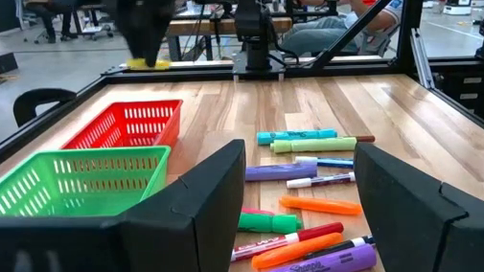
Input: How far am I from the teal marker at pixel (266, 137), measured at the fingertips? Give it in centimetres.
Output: approx. 36.2cm
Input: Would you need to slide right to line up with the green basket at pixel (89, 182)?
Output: no
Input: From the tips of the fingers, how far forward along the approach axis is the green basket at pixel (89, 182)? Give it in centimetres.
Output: approx. 20.7cm
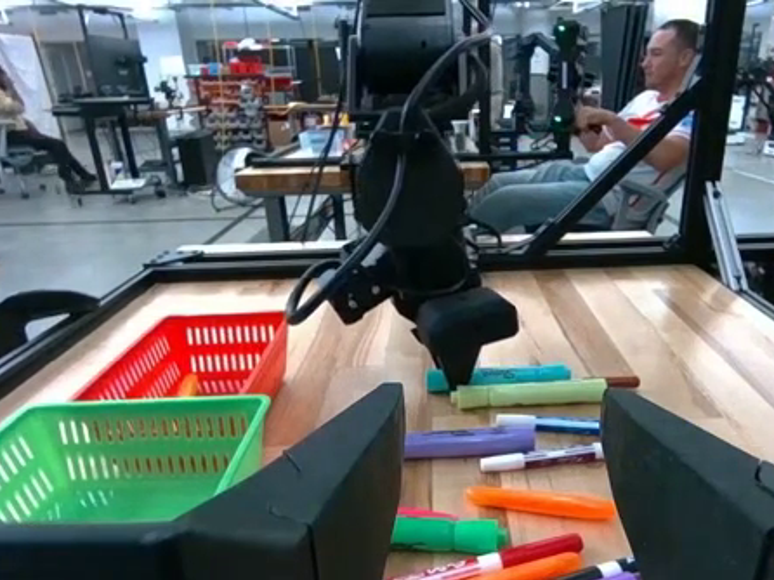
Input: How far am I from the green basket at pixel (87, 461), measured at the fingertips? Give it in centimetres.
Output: approx. 35.8cm
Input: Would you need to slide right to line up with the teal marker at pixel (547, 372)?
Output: yes
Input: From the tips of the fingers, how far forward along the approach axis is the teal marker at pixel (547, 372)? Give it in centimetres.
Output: approx. 33.1cm
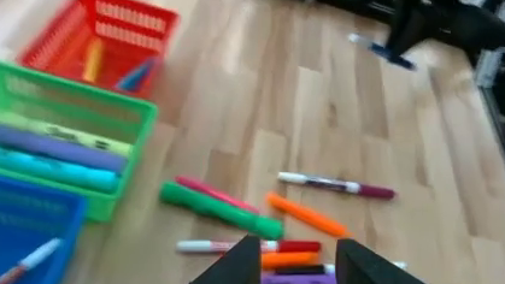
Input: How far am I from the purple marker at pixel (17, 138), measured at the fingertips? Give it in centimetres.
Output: approx. 33.8cm
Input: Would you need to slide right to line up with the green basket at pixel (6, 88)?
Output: no
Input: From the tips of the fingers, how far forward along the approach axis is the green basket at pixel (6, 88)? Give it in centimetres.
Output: approx. 26.1cm
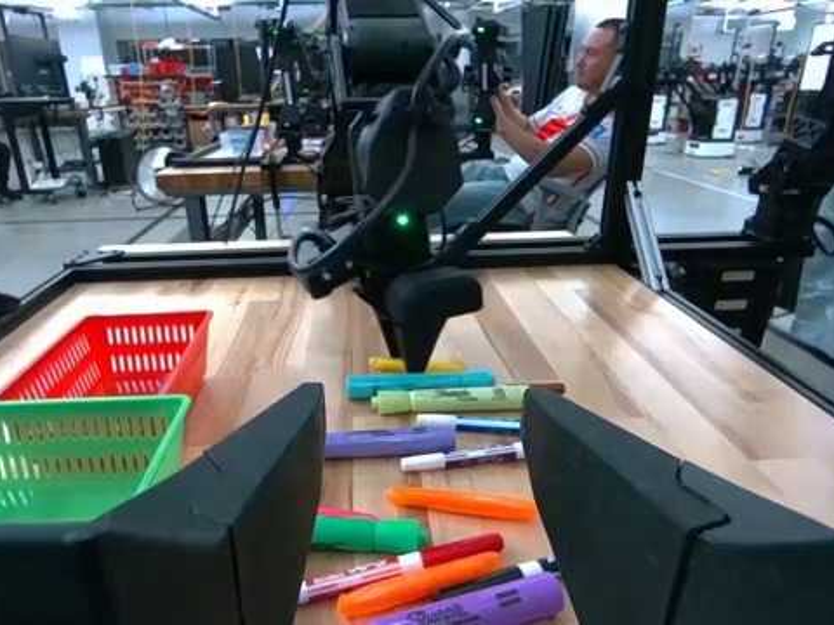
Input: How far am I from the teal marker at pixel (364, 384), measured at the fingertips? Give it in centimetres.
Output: approx. 35.2cm
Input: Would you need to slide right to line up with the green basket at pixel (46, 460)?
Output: no
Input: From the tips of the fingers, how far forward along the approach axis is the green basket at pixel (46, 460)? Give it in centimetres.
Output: approx. 20.7cm
